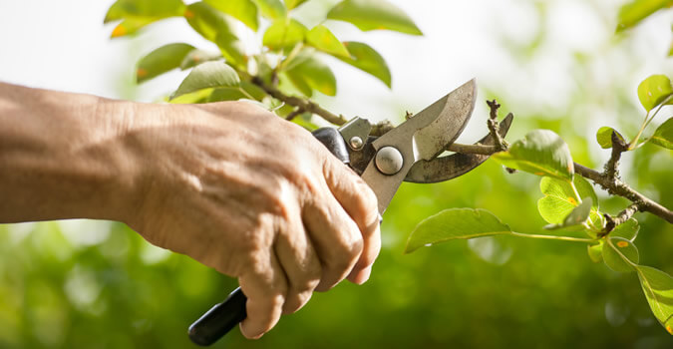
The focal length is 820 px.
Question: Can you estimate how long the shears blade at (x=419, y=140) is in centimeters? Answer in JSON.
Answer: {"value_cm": 8.2}

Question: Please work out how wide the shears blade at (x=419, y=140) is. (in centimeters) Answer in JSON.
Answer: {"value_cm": 2.6}

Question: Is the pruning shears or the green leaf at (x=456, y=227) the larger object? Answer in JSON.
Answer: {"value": "pruning shears"}

